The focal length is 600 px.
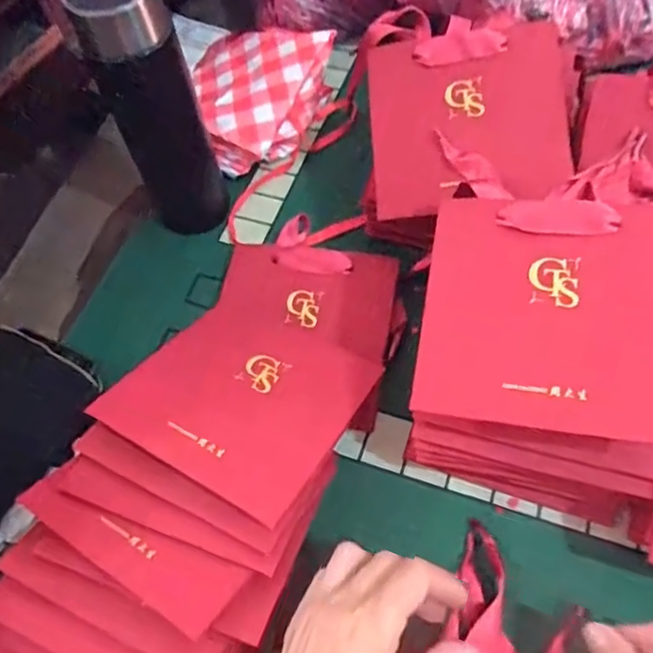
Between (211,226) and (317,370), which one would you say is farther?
(211,226)

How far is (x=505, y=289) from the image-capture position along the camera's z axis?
0.35m

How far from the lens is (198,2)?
2.315 feet

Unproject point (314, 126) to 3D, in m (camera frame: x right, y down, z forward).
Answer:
(-0.011, -0.195, 0.585)

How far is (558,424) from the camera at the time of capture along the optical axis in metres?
0.32

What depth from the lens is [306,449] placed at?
1.207ft

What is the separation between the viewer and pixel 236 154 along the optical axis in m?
0.55

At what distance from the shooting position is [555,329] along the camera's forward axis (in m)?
0.34

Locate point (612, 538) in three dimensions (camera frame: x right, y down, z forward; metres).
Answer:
(0.185, 0.137, 0.388)

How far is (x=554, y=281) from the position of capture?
1.129 ft

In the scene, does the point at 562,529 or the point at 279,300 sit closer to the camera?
the point at 562,529

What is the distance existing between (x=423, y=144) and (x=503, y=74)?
77 mm

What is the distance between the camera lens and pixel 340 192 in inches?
21.49

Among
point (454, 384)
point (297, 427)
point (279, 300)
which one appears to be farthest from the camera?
point (279, 300)

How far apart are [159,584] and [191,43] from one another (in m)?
0.61

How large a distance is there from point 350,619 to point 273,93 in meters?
0.44

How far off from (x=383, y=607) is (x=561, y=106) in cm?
35.8

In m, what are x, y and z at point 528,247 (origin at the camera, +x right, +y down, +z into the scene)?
(0.119, -0.046, 0.354)

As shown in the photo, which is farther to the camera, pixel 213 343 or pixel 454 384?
pixel 213 343

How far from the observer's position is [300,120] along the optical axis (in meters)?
0.56

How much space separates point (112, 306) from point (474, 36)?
0.36 metres

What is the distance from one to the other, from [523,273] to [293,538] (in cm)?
20.6

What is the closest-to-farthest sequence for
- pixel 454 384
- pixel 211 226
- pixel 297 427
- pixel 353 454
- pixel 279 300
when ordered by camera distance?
pixel 454 384 → pixel 297 427 → pixel 353 454 → pixel 279 300 → pixel 211 226
